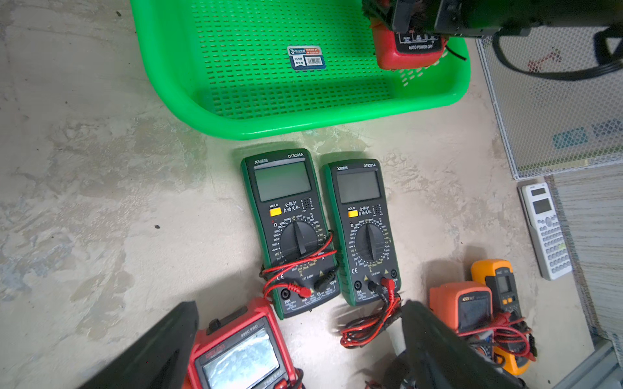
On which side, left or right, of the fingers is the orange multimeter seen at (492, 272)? right
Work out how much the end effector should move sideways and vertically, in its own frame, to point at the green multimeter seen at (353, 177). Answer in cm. right 6.5 centimetres; down 2.6 centimetres
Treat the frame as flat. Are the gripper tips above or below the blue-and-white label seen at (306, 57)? below
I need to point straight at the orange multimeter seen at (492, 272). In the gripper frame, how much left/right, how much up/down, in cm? right 27.4 centimetres; down 15.5 centimetres
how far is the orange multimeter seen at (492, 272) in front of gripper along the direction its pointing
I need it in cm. 16.9 centimetres
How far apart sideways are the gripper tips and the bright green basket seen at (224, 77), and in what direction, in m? left 0.097 metres
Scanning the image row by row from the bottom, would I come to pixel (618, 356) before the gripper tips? yes
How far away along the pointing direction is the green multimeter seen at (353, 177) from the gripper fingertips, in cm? 19.7 centimetres
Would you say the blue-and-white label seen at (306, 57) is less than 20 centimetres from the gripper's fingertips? no
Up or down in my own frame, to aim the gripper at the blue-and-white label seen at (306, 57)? up
